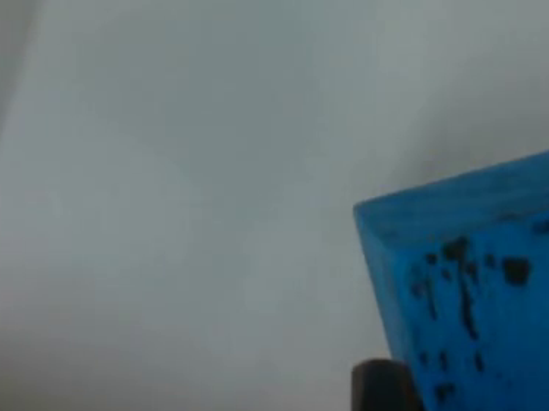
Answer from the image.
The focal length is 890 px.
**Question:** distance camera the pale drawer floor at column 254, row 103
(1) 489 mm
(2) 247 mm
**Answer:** 2

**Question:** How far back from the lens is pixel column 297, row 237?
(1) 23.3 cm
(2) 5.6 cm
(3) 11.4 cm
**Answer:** 1

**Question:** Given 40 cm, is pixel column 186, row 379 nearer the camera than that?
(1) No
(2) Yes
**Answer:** 2

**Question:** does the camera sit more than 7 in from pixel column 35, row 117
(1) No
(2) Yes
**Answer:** 2

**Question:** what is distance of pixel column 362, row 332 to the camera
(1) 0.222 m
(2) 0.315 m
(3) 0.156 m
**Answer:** 1

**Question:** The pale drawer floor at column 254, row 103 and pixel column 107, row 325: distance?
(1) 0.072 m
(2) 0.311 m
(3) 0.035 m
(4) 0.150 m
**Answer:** 1

